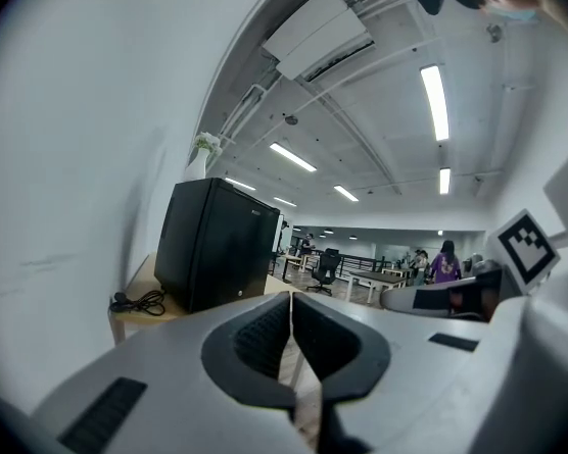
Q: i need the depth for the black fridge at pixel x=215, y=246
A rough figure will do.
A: 0.5 metres
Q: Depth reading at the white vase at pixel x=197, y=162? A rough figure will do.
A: 0.7 metres
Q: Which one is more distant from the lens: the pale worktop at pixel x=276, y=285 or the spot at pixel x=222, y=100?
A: the spot at pixel x=222, y=100
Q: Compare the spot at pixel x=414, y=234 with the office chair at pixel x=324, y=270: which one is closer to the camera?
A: the office chair at pixel x=324, y=270
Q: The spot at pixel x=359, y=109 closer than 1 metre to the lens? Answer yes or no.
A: no
